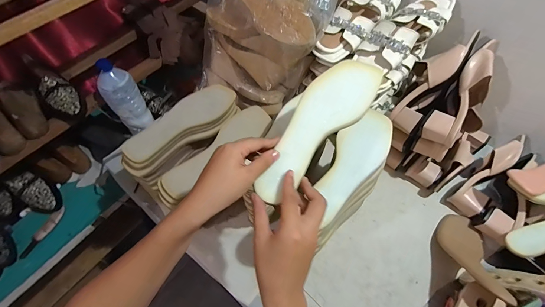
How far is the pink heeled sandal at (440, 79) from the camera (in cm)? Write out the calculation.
Opposite edges: (479, 30), (393, 120)
Real size ~ 26.6 cm
Size in the image = sqrt((479 - 393)**2 + (120 - 30)**2) = 124 px
Focal length ~ 280 px
Depth = focal length * real size / size in the image = 280 * 26.6 / 124 = 60.1 cm
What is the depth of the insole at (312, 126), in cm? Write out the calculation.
Opposite edges: (372, 65), (255, 192)
Real size ~ 22.8 cm
Size in the image = sqrt((372 - 255)**2 + (192 - 65)**2) = 173 px
Depth = focal length * real size / size in the image = 280 * 22.8 / 173 = 36.9 cm
